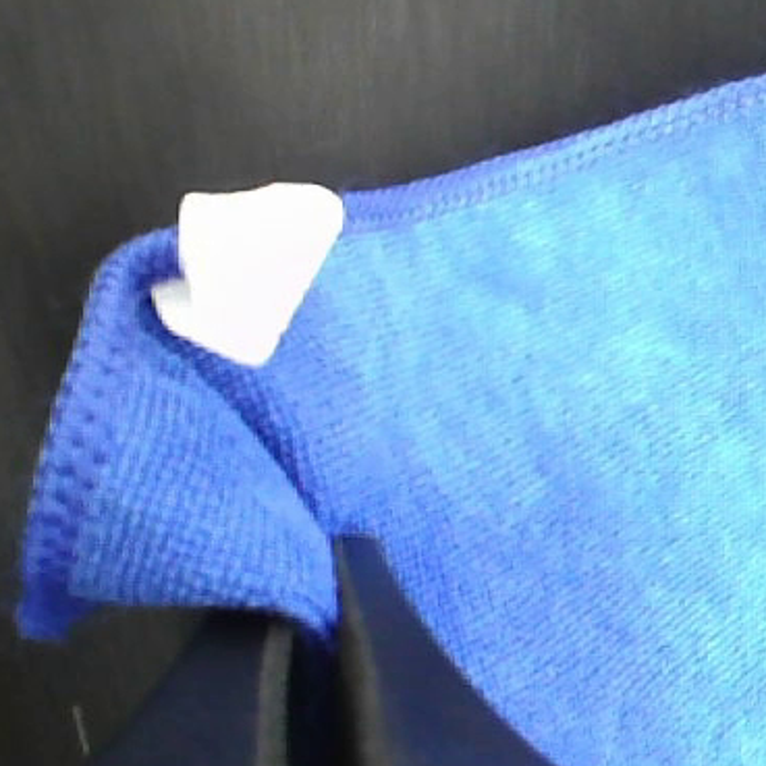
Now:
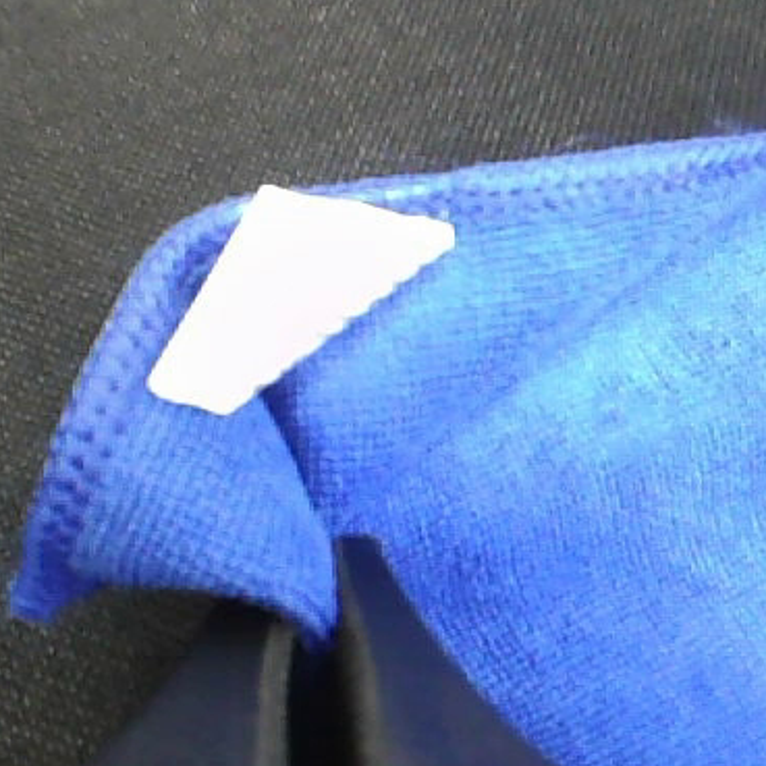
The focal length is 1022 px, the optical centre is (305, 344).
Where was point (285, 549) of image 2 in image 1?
moved
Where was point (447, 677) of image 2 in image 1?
on the gripper
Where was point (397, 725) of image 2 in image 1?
on the gripper
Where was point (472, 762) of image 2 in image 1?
on the gripper
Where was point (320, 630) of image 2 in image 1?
on the gripper
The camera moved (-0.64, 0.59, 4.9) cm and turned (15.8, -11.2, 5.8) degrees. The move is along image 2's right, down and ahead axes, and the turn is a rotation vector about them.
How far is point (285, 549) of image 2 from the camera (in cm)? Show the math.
In image 1: it moved, so can't triangulate
Depth by eye ≈ 10.8 cm
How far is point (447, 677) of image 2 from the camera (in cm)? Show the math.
In image 1: it moves with the camera, so can't triangulate
Depth by eye ≈ 8.6 cm
